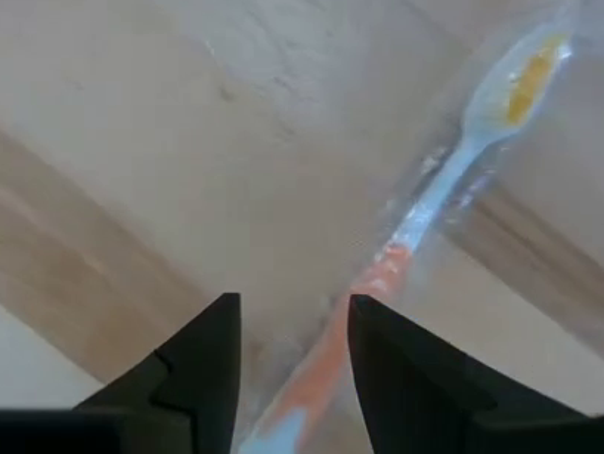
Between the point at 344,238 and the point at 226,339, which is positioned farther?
the point at 344,238

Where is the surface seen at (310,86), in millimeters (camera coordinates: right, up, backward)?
(2, 38, -131)

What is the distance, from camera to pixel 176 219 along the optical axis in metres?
0.13

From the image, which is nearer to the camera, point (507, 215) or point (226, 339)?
point (226, 339)

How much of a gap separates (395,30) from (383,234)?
5.5 cm

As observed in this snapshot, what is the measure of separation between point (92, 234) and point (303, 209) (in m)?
0.06

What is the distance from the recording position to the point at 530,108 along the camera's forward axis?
13.7cm

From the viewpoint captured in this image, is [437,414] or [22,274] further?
[22,274]

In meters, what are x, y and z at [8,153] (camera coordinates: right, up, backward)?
(-0.081, 0.020, -0.124)

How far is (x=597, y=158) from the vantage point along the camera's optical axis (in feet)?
0.46

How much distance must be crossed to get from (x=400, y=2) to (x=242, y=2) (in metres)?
0.04

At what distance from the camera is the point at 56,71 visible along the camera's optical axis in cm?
12.5

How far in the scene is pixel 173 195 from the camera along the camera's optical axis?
12.9cm

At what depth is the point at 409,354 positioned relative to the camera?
0.253ft

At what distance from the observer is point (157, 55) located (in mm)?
127

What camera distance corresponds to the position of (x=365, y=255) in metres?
0.13

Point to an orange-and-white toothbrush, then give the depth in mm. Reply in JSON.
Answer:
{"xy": [443, 185], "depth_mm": 135}

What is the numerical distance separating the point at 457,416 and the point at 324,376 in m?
0.07
